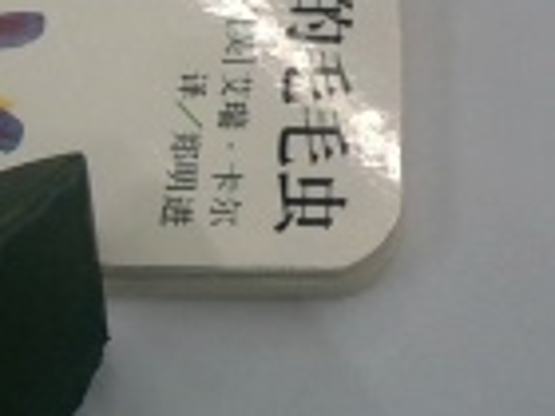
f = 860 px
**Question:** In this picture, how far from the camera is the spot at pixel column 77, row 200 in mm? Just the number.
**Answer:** 83

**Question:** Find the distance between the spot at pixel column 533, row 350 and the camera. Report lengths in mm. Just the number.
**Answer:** 100

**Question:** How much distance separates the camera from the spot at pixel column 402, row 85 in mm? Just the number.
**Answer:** 110

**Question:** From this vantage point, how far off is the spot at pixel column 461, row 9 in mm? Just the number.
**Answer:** 120

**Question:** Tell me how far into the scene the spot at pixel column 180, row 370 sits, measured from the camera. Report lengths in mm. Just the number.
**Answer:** 104

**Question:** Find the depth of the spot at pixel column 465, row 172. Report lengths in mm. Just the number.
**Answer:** 110

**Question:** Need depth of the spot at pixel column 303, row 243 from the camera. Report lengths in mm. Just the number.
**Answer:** 105

